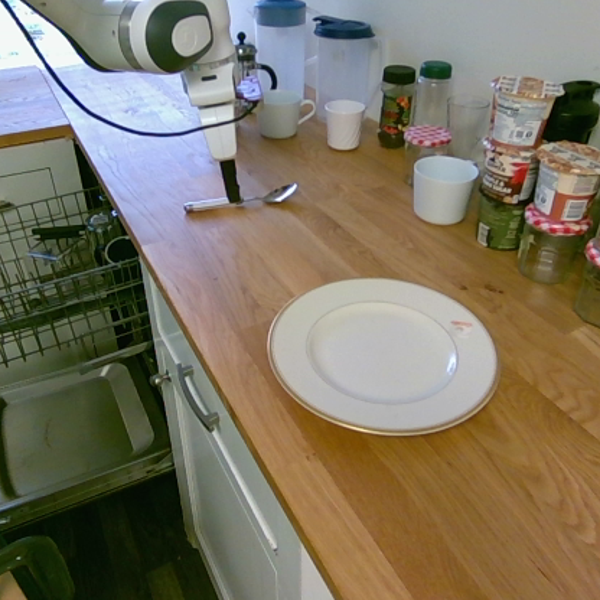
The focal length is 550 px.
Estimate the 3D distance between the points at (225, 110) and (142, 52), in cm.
13.4
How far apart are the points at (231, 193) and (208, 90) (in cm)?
18.0
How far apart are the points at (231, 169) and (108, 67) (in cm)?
22.2
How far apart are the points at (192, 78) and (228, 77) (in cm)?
5.1
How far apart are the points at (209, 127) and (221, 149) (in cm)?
3.4
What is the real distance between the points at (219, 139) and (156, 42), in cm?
15.5
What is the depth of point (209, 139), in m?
0.769
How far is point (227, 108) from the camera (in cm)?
76.1
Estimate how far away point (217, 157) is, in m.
0.787
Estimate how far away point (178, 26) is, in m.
0.673
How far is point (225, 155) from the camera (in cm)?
78.4
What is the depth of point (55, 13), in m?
0.670
